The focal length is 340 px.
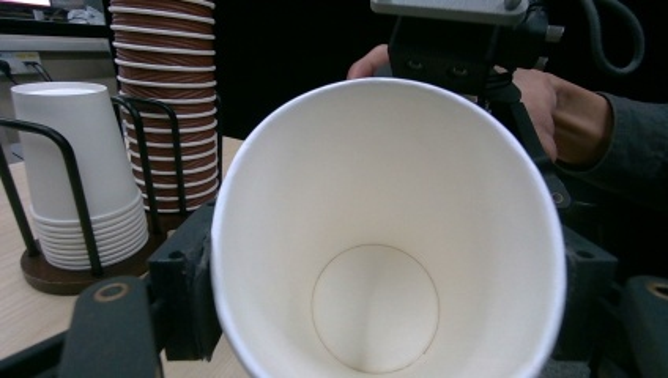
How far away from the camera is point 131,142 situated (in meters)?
0.327

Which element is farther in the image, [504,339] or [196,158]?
[196,158]

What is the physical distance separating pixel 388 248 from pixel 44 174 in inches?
9.62

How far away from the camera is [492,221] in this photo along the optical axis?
0.085 meters

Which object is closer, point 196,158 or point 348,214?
point 348,214

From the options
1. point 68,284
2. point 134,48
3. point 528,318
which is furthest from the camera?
point 134,48

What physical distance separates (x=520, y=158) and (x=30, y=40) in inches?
64.55

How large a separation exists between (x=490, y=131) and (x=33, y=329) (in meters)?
0.299

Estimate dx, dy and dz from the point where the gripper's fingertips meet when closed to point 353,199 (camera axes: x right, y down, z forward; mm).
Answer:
(-3, -4, 3)

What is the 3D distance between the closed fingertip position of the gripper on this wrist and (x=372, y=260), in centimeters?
3.2

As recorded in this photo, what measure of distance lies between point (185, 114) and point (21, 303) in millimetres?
190

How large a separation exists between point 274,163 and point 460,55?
0.108m

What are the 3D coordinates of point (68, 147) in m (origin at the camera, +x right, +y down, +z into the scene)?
(-0.170, -0.027, 0.216)

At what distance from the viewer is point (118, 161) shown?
26.3 centimetres

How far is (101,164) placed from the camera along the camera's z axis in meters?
0.248

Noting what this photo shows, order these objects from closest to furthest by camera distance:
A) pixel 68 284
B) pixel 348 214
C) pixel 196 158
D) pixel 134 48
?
pixel 348 214 < pixel 68 284 < pixel 134 48 < pixel 196 158

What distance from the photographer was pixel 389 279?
130mm

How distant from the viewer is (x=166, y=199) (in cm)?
34.1

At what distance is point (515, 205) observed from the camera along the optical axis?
0.077m

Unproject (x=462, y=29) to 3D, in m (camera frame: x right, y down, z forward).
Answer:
(0.055, -0.069, 0.146)

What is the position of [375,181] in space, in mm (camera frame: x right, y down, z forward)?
(13, -2, 109)

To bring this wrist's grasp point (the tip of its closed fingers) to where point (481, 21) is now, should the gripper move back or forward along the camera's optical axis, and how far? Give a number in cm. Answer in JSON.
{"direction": "forward", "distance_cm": 1.9}

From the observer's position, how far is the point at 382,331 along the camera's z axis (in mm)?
119

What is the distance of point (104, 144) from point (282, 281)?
224 mm

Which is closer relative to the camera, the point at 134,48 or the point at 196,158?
the point at 134,48

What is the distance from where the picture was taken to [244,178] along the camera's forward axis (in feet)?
0.258

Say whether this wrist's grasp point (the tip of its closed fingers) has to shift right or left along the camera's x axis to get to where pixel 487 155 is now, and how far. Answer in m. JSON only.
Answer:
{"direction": "right", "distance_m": 0.026}
